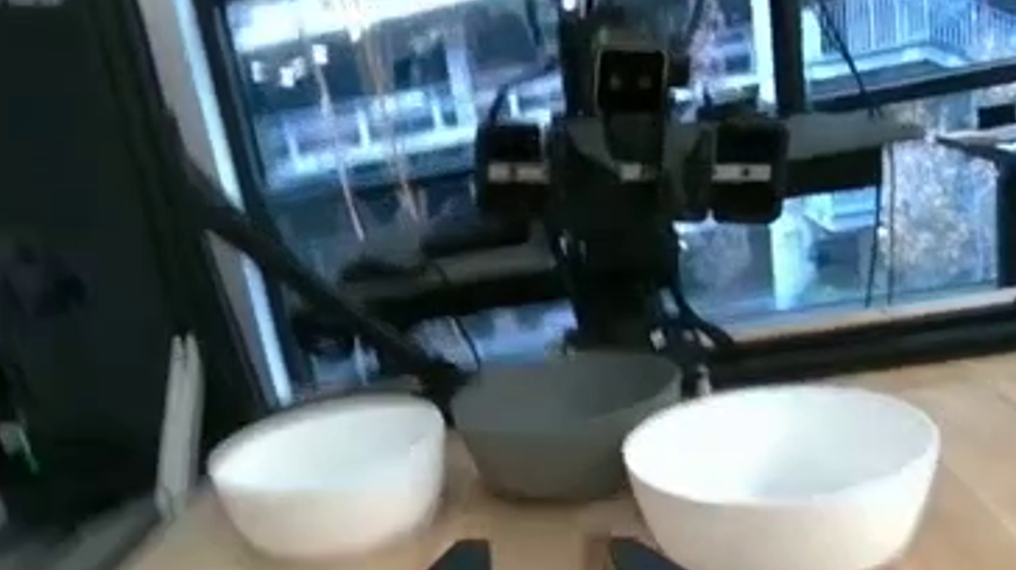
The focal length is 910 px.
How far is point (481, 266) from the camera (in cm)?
112.0
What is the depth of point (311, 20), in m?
3.274
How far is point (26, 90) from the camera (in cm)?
303.8
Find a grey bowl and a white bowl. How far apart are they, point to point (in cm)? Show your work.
Grey bowl: pixel (556, 442), depth ~ 56.2 cm
White bowl: pixel (780, 473), depth ~ 53.2 cm
Offset across the image ~ 12.9 cm
Depth offset = 56.2 - 53.2 = 3.0 cm
Straight-line distance = sqrt(offset across the image**2 + depth offset**2) = sqrt(12.9**2 + 3.0**2) = 13.2 cm
